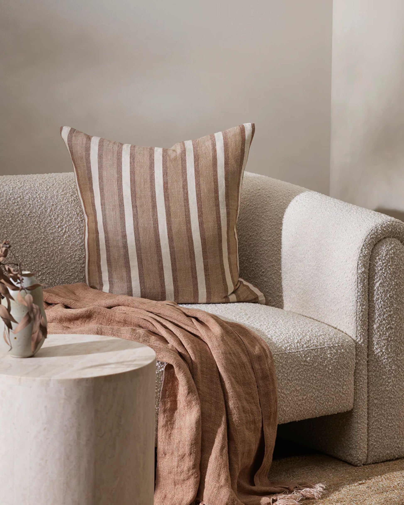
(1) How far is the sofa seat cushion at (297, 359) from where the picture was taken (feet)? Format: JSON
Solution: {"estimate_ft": 8.7}
